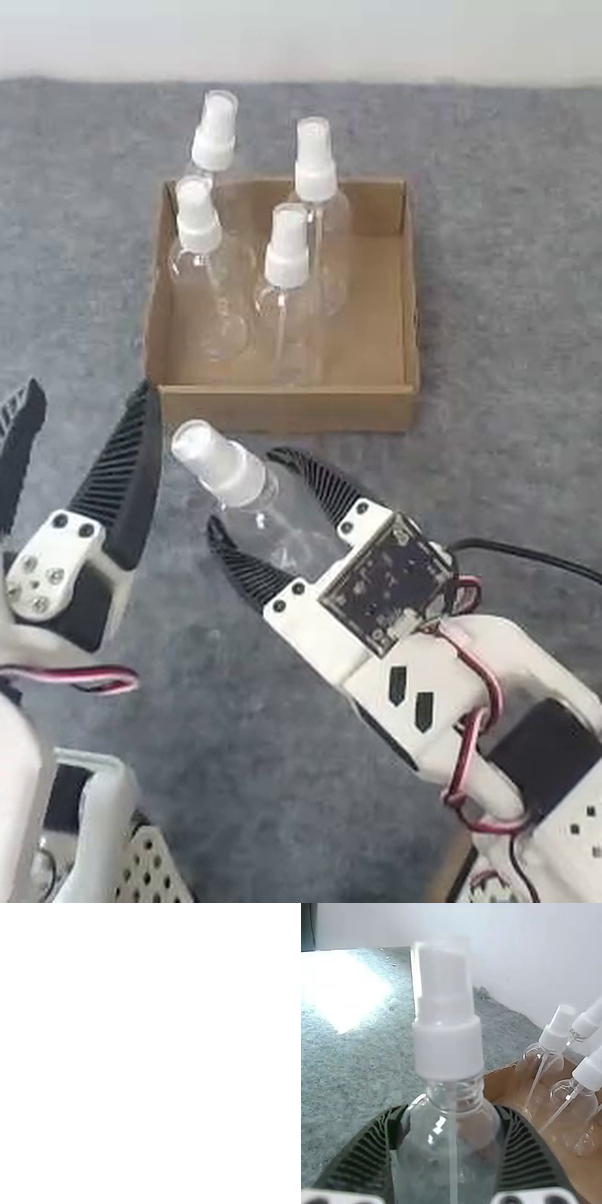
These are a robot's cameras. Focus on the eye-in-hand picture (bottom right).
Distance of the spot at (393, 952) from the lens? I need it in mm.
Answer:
591 mm
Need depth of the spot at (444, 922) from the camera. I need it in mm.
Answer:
624 mm
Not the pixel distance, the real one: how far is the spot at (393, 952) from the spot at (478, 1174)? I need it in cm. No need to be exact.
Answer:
56 cm
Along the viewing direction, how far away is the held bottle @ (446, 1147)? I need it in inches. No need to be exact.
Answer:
4 in
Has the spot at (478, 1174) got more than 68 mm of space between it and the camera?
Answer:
Yes
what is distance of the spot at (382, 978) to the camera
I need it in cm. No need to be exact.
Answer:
50 cm
